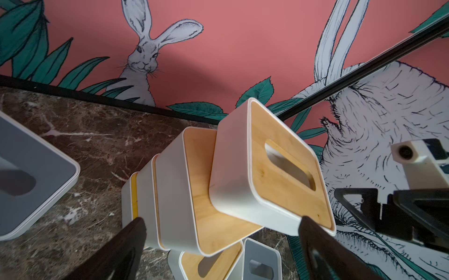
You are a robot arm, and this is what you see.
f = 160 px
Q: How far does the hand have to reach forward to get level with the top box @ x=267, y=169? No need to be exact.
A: 6 cm.
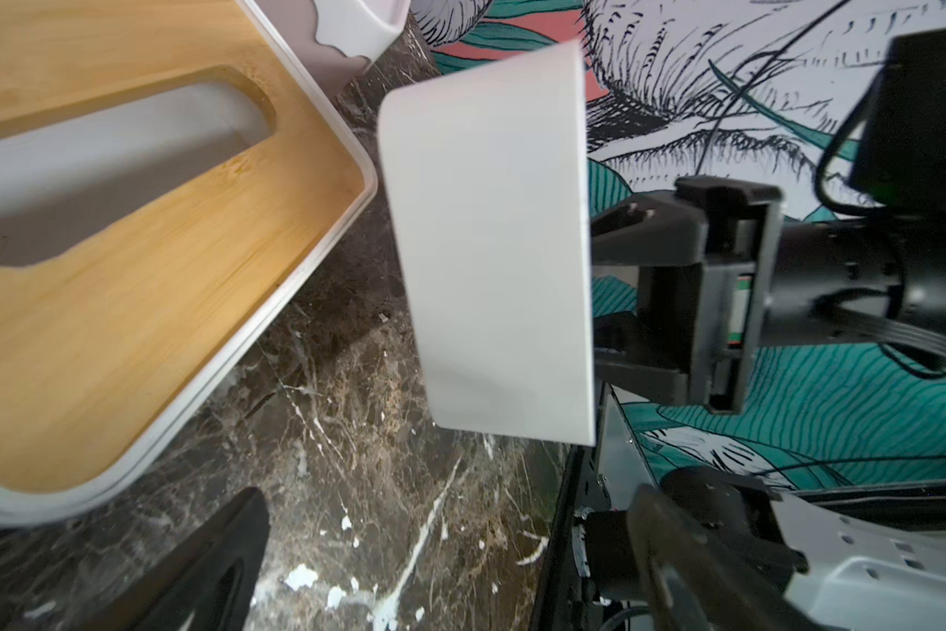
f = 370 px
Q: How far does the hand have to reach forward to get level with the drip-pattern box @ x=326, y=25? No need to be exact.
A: 18 cm.
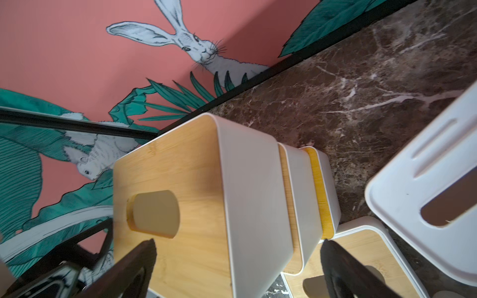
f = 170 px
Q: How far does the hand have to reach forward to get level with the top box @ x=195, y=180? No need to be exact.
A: 3 cm.
